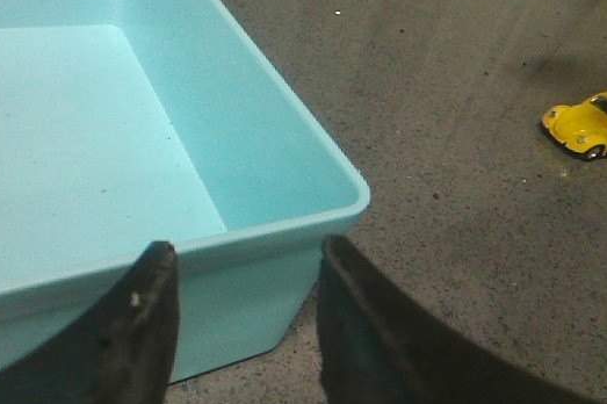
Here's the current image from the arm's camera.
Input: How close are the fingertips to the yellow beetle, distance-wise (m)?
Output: Around 0.434 metres, I'd say.
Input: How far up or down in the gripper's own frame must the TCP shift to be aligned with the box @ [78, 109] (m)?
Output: It's 0.037 metres down.
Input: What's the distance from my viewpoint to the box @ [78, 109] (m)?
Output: Roughly 0.370 metres.
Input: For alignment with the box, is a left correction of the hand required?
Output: yes
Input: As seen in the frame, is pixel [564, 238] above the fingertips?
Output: Yes.
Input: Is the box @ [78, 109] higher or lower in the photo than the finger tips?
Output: In the photo, the box @ [78, 109] appears higher than the finger tips.
